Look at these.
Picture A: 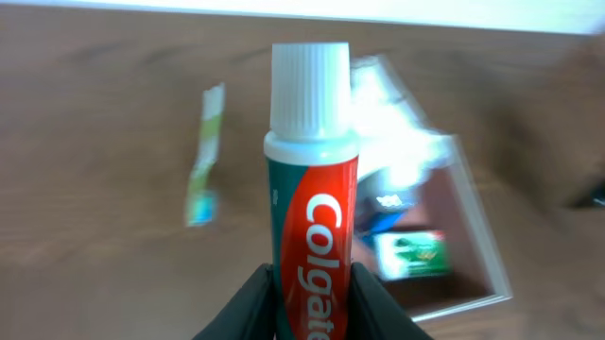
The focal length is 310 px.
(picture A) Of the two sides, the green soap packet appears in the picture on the right.
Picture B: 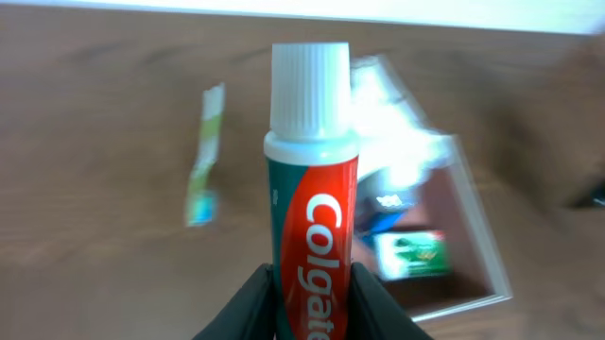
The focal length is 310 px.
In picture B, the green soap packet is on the right.
